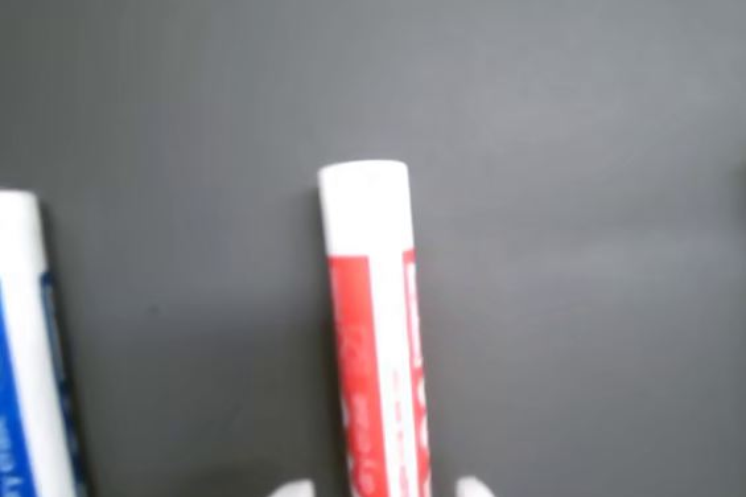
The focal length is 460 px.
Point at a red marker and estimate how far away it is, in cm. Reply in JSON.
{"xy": [380, 390], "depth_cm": 8.7}
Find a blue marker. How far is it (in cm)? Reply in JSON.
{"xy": [33, 398], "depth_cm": 9.2}
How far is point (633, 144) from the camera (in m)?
0.100
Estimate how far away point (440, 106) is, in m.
0.101
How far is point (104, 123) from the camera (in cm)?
10.6
